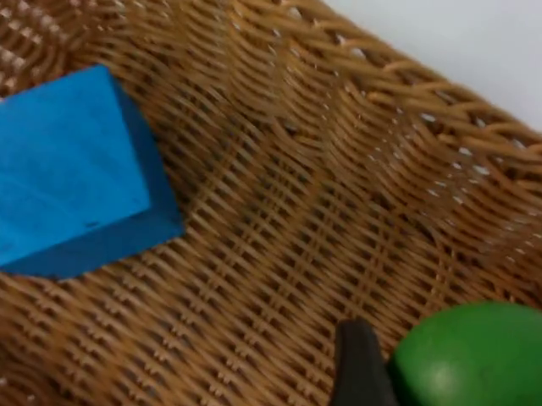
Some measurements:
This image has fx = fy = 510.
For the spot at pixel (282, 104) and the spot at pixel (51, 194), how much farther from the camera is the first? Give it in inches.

1.7 in

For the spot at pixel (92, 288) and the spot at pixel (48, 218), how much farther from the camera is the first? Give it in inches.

1.9 in

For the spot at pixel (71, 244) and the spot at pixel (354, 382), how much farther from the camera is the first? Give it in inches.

2.5 in

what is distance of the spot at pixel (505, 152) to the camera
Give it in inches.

5.9 in

